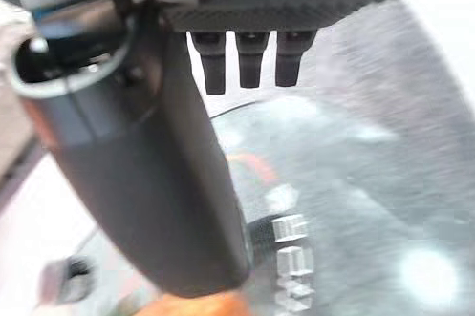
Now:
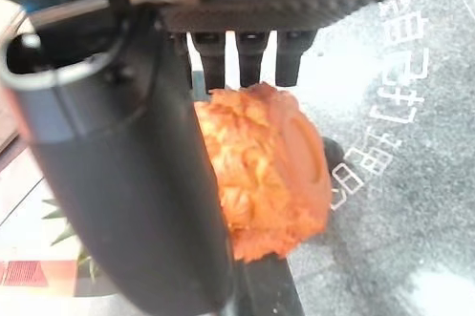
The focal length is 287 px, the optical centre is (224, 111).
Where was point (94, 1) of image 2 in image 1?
moved
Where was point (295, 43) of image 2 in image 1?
on the gripper
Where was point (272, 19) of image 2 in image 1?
on the gripper
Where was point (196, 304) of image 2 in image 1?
on the gripper
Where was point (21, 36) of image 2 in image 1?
on the gripper
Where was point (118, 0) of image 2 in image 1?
on the gripper
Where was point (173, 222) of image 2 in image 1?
on the gripper
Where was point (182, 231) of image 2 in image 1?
on the gripper
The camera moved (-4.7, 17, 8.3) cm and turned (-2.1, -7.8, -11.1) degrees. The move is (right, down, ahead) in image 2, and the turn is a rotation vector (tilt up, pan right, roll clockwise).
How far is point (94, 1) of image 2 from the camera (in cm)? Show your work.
Match in image 1: it moved, so can't triangulate
Depth ≈ 5.2 cm
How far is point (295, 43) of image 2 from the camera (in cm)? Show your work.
Match in image 1: it moves with the camera, so can't triangulate
Depth ≈ 11.2 cm
